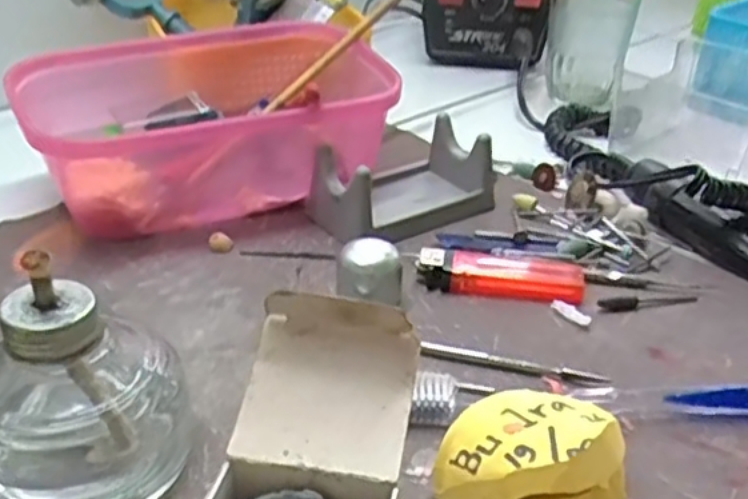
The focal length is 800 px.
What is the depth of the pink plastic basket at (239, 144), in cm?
44.4
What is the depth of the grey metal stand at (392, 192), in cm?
43.8
